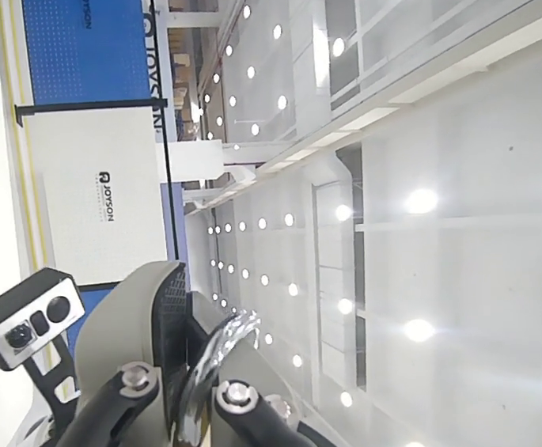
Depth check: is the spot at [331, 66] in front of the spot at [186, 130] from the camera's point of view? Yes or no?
yes

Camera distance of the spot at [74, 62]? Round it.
283 cm or so.

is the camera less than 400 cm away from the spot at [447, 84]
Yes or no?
no

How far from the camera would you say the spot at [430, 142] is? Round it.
Close to 676 cm.

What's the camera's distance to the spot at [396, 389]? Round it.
Around 695 cm.

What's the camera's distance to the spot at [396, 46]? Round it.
Around 660 cm.

